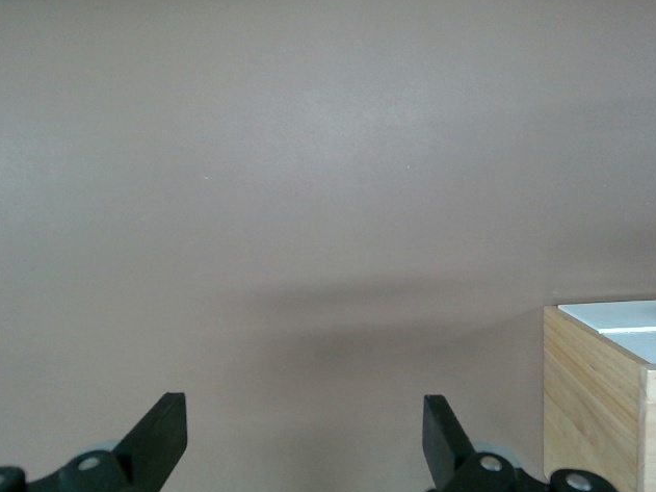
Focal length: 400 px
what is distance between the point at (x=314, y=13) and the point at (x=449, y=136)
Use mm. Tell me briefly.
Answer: Straight line: 235 mm.
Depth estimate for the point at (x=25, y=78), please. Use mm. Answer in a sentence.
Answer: It's 550 mm away.
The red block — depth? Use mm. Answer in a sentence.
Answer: This image doesn't seem to have a red block in it.
